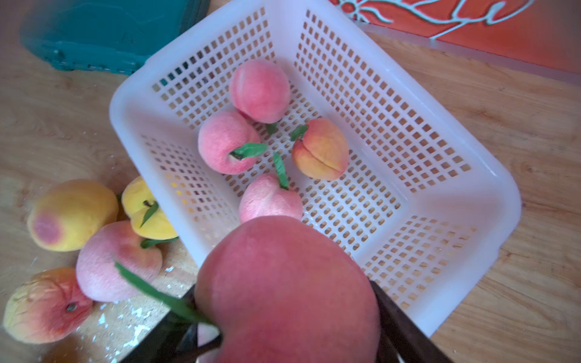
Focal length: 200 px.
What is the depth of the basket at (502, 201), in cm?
18.5
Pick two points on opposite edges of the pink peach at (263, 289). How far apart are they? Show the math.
Actual size ≈ 7.0 cm
Opposite edges: (195, 289), (372, 289)
Size in pixels = 372 - 195 = 177 px
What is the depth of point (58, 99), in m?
0.34
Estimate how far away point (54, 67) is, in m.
0.33
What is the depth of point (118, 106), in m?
0.21
